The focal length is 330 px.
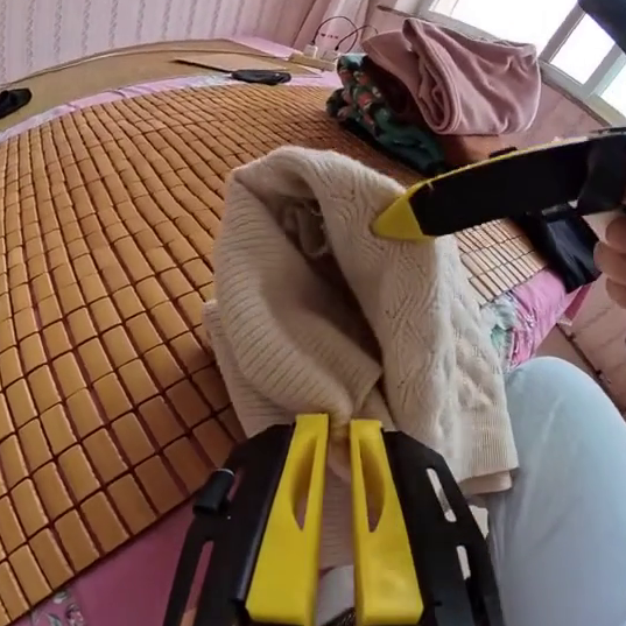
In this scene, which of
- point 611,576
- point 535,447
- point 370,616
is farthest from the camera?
point 535,447

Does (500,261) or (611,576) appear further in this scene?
(500,261)

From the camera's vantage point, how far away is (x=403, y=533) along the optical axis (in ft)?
0.210

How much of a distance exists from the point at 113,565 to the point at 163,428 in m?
0.110

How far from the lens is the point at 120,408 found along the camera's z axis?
234 mm

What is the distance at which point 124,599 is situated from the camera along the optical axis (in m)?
0.146

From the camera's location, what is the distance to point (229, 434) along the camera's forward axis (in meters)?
0.240

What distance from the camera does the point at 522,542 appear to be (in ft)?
0.696

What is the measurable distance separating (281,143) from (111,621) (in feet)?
2.297

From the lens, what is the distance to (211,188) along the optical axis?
1.507 feet

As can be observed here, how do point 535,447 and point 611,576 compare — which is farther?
point 535,447

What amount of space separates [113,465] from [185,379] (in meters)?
0.091

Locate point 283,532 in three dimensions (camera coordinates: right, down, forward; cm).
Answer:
(-0.8, 5.1, 6.6)

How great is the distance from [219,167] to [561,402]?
55.8 cm

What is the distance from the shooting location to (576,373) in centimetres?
31.2

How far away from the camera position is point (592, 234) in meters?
0.690

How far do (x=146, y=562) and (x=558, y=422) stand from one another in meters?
0.391

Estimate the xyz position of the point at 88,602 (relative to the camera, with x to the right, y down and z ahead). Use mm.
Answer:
(-168, 180, 137)

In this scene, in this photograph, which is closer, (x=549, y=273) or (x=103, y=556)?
(x=103, y=556)

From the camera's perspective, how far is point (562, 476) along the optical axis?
22.4 centimetres

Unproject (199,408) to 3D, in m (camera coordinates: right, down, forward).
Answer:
(-0.092, 0.072, 0.249)

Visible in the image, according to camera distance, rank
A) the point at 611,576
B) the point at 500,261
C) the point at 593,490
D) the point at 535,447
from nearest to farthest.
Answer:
the point at 611,576, the point at 593,490, the point at 535,447, the point at 500,261

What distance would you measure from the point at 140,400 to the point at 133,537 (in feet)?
0.351
